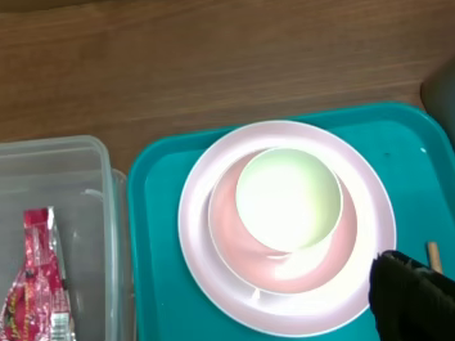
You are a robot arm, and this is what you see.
**For the fingers to point straight at the pink plate at column 307, row 313, how much horizontal and vertical travel is needed?**
11.1 cm right, 22.2 cm down

**How far does the teal tray at column 393, row 133 sit from the gripper fingertips?**
37.5 cm

**How far is the red snack wrapper at column 36, row 328 from me, looking through this camera?**
35.6 cm

**My fingers vs the red snack wrapper at column 36, row 328: how far apart, left to right?**
11.7 cm left

**What is the projected distance from the fingertips to the pink plate at column 307, row 313 along the approach direction?**
16.7 cm

